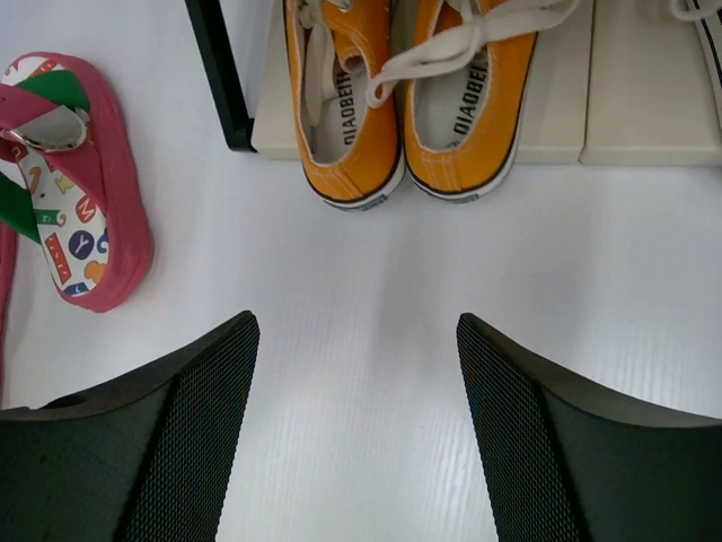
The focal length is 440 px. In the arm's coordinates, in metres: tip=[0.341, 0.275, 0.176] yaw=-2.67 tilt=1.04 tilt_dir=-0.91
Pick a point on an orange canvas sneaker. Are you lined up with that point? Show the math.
Orange canvas sneaker: pixel (472, 57)
Where the gripper would land if it went straight down: (430, 329)
Offset right in the image ≈ 0.038 m
Offset up in the image ≈ 0.139 m
Image right, in the arm's axes = (cos(yaw), sin(yaw)) = (cos(-2.67), sin(-2.67)) = (-0.891, -0.454)
Image up, in the arm's axes = (-sin(yaw), cos(yaw)) = (0.454, -0.891)
Move = offset right × image right + offset up × image up = 0.038 × (-0.891, -0.454) + 0.139 × (0.454, -0.891) = (0.029, -0.141) m
New position = tip + move = (0.341, 0.275) + (0.029, -0.141) = (0.370, 0.134) m
Distance to move = √(0.029² + (-0.141)²) = 0.144 m
Lined up (within 0.02 m)? 0.144 ≥ 0.02, so no
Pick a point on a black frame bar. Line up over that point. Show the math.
Black frame bar: pixel (209, 44)
Where the gripper would land if it went straight down: (430, 329)
Offset right in the image ≈ -0.138 m
Offset up in the image ≈ 0.193 m
Image right, in the arm's axes = (cos(yaw), sin(yaw)) = (cos(-2.67), sin(-2.67)) = (-0.891, -0.454)
Image up, in the arm's axes = (-sin(yaw), cos(yaw)) = (0.454, -0.891)
Move = offset right × image right + offset up × image up = -0.138 × (-0.891, -0.454) + 0.193 × (0.454, -0.891) = (0.211, -0.109) m
New position = tip + move = (0.341, 0.275) + (0.211, -0.109) = (0.552, 0.166) m
Distance to move = √(0.211² + (-0.109)²) = 0.237 m
Lined up before moving (within 0.02 m)? 0.237 ≥ 0.02, so no
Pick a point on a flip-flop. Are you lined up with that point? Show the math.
Flip-flop: pixel (79, 206)
Where the gripper would land if it went straight down: (430, 329)
Offset right in the image ≈ -0.278 m
Offset up in the image ≈ 0.098 m
Image right, in the arm's axes = (cos(yaw), sin(yaw)) = (cos(-2.67), sin(-2.67)) = (-0.891, -0.454)
Image up, in the arm's axes = (-sin(yaw), cos(yaw)) = (0.454, -0.891)
Move = offset right × image right + offset up × image up = -0.278 × (-0.891, -0.454) + 0.098 × (0.454, -0.891) = (0.292, 0.039) m
New position = tip + move = (0.341, 0.275) + (0.292, 0.039) = (0.633, 0.314) m
Distance to move = √(0.292² + 0.039²) = 0.295 m
Lined up (within 0.02 m)? 0.295 ≥ 0.02, so no
